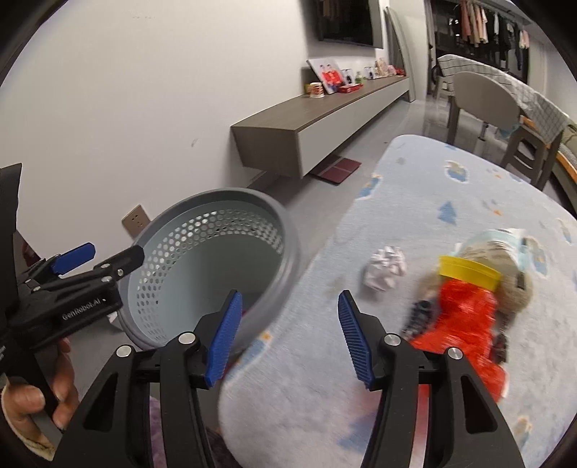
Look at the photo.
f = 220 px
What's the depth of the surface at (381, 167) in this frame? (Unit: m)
Approximately 0.359 m.
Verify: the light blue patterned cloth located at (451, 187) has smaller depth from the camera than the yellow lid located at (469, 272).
No.
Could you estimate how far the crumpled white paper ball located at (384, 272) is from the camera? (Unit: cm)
Approximately 20.1 cm.
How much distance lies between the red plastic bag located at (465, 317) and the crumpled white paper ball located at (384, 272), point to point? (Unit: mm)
Approximately 93 mm.
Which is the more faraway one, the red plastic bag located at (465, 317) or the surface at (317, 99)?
The surface at (317, 99).
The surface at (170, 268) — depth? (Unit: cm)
Approximately 36.1 cm.
